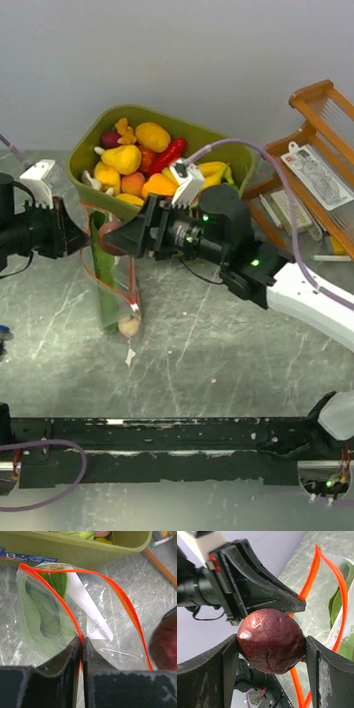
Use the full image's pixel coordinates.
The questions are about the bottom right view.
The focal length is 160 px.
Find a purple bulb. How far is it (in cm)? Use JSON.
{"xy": [271, 641], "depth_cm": 12.0}
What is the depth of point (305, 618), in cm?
50.9
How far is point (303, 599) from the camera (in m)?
0.22
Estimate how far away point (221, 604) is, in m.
0.21
